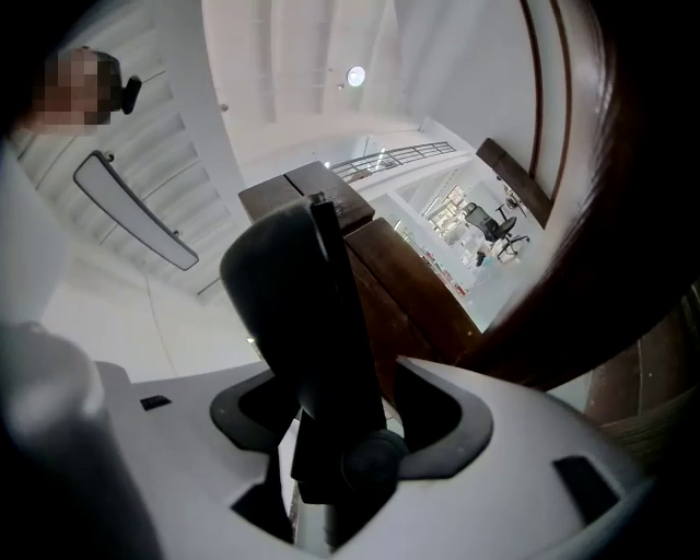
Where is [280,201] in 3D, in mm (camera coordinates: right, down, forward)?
(-94, -102, 203)

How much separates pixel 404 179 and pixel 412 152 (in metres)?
1.819

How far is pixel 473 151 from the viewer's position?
376.1 centimetres

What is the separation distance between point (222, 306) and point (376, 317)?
3.511 m

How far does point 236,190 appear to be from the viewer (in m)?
1.174

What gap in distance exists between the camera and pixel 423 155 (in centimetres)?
393.1

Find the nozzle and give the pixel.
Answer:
(301, 307)

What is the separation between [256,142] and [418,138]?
194.98 inches

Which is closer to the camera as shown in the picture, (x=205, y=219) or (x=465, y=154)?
(x=205, y=219)

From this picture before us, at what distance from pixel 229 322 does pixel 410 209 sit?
3967mm

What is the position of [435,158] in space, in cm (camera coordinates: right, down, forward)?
(237.7, -328.6, 366.2)

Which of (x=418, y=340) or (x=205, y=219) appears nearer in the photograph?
(x=418, y=340)

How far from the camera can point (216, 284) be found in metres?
2.068

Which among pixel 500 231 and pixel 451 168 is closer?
pixel 500 231

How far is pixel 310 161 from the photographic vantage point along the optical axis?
3.675 meters

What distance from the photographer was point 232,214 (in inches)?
56.78

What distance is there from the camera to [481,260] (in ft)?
10.470

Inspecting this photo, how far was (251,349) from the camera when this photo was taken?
8.636 feet
